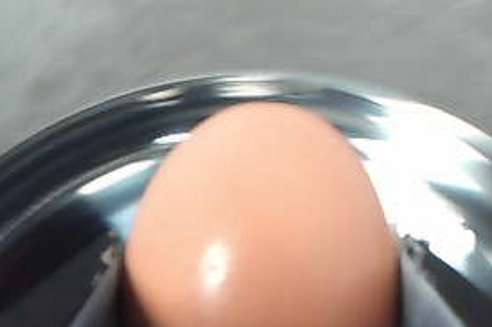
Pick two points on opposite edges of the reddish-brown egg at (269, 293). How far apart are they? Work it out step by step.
True size ≈ 3.7 cm
Opposite edges: (134, 303), (395, 284)
Size in pixels = sqrt((395 - 134)^2 + (303 - 284)^2) = 262 px
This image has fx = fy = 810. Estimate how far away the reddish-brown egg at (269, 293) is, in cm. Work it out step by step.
Depth = focal length * true size / size in pixels = 810 * 3.7 / 262 = 11.4 cm
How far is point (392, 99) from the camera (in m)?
0.246
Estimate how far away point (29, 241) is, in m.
0.255
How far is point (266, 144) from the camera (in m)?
0.120
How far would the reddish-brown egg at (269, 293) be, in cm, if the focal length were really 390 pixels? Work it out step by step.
Depth = focal length * true size / size in pixels = 390 * 3.7 / 262 = 5.5 cm
